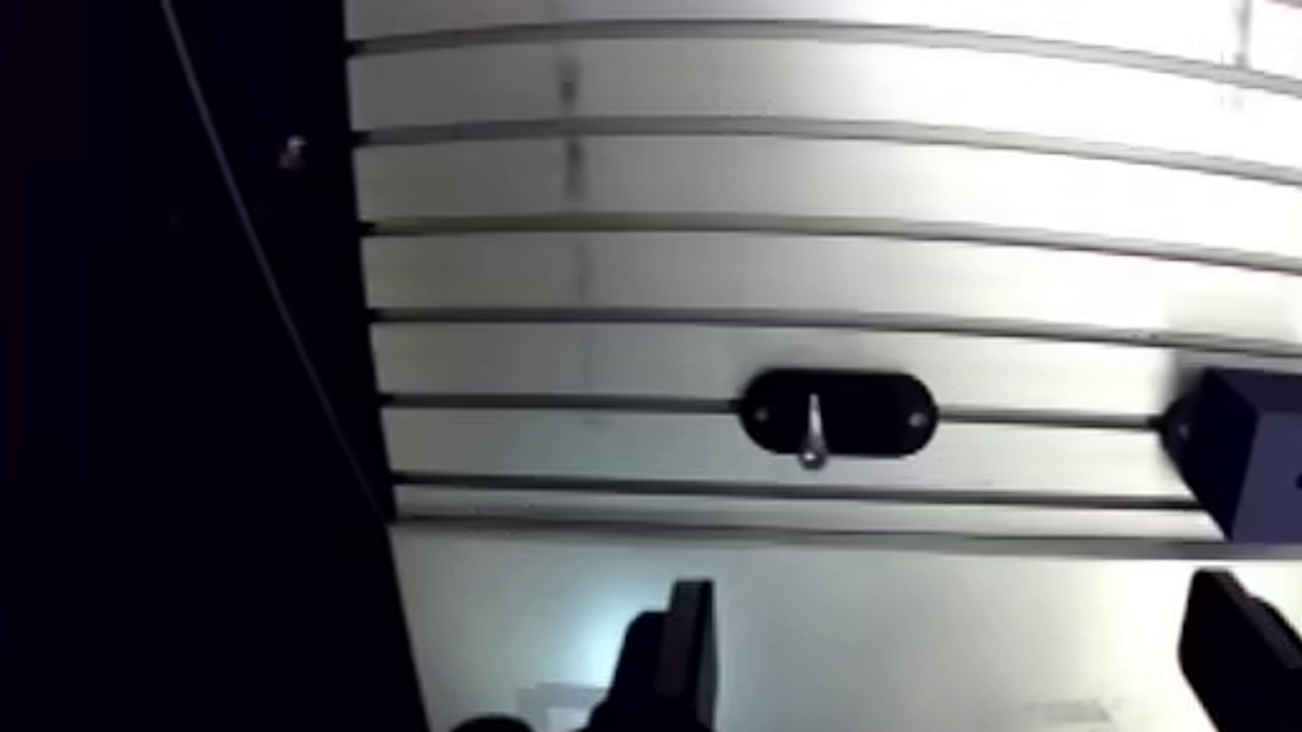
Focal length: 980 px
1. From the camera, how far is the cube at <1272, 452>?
45.3 cm
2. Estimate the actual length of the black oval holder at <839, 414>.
10.6 cm
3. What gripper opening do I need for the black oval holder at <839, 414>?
4.4 cm
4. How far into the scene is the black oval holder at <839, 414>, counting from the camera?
50.8 cm
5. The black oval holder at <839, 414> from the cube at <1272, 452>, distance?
22.9 cm
